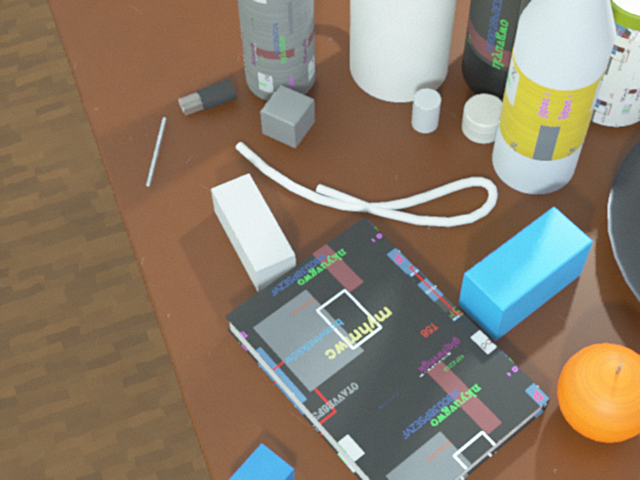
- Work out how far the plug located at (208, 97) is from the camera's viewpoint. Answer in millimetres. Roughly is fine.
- Its depth is about 820 mm.
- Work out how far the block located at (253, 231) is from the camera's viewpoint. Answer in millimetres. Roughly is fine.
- Its depth is about 736 mm.
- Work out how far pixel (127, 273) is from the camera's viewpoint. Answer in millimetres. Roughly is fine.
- Its depth is about 1598 mm.
